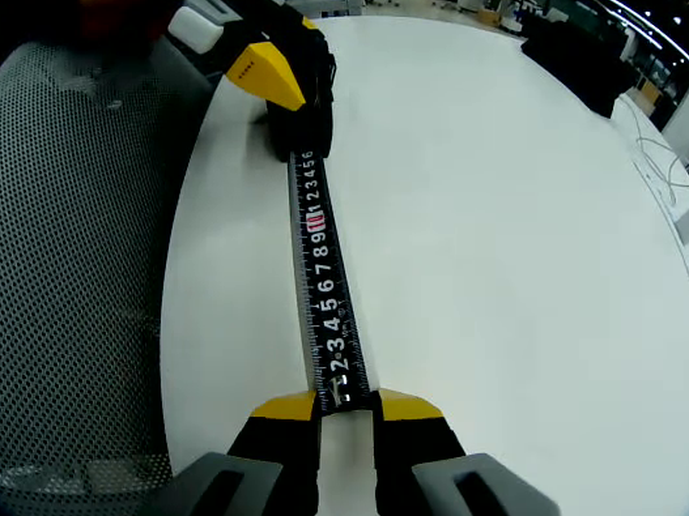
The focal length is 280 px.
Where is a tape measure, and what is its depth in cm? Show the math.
Pixel: (326, 312)
Endpoints: (297, 287), (345, 277)
Size in the image = sqrt((345 - 297)^2 + (287 - 277)^2) = 49 px
Physical size ≈ 2.5 cm
Distance = focal length * physical size / size in the image = 280 * 2.5 / 49 = 14.3 cm
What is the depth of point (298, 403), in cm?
9.0
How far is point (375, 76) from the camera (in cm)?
25.0
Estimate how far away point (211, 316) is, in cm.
14.2
